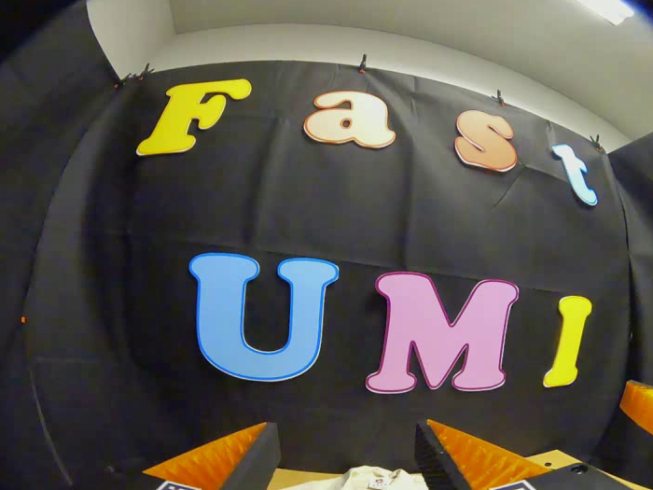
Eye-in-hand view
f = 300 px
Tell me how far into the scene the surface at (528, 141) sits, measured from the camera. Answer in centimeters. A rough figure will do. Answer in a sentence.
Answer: That's 74 centimeters.
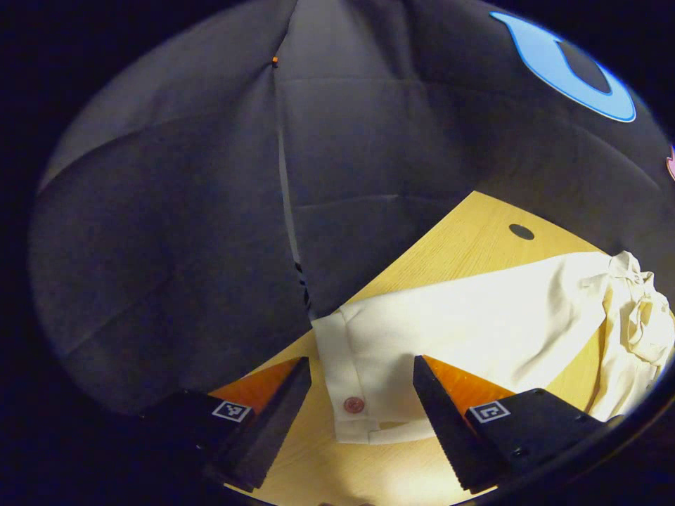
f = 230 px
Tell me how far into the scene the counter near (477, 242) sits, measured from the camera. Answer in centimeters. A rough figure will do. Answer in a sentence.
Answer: That's 30 centimeters.
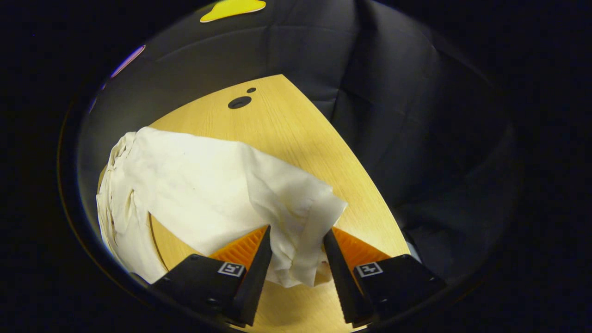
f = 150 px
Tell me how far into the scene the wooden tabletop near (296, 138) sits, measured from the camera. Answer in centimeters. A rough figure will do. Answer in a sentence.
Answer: That's 23 centimeters.
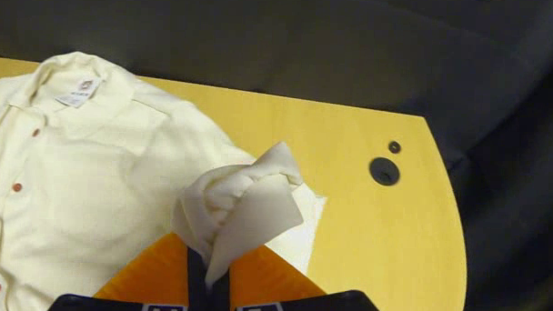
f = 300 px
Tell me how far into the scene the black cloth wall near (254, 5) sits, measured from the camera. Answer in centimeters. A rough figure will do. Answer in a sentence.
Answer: That's 32 centimeters.
